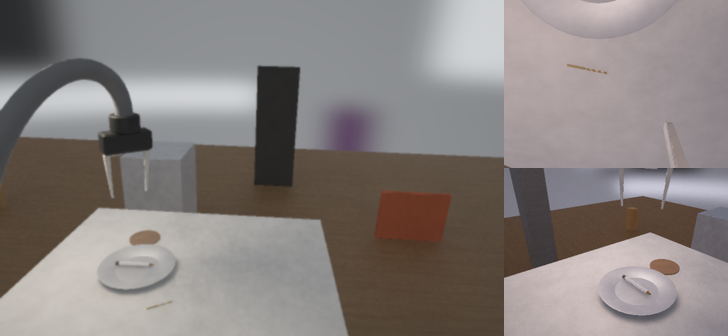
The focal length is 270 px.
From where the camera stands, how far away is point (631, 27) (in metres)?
0.36

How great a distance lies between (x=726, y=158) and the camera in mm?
617

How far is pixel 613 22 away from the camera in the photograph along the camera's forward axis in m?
0.35

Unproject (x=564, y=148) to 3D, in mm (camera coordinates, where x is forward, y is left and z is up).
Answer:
(593, 115, -140)

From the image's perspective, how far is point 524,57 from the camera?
410 millimetres

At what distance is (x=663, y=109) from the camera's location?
0.50 meters

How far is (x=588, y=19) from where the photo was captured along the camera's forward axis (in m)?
0.35

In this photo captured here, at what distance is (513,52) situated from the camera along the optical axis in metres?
0.40

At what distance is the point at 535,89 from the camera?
460 millimetres

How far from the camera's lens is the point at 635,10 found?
0.34m
